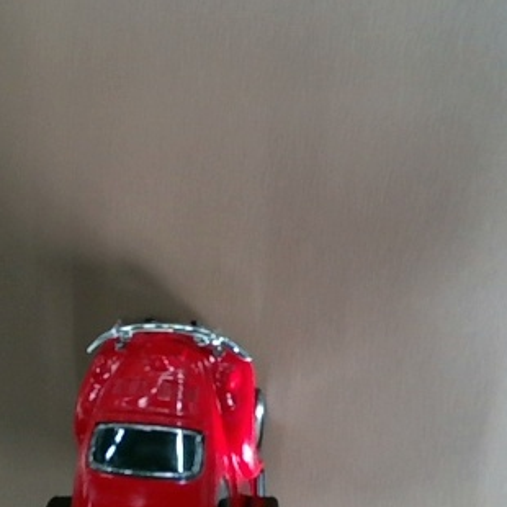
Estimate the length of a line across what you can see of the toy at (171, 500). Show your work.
Actual size ~ 3.7 cm
Endpoints: (72, 497), (241, 503)
Apparent size = sqrt((241 - 72)**2 + (503 - 497)**2) = 169 px
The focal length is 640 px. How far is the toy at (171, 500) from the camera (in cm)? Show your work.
Depth = focal length * actual size / apparent size = 640 * 3.7 / 169 = 14.0 cm
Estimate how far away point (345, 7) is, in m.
0.130
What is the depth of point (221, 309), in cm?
15.4
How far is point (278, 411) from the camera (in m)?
0.157
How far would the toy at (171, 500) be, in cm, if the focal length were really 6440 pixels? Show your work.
Depth = focal length * actual size / apparent size = 6440 * 3.7 / 169 = 141.0 cm
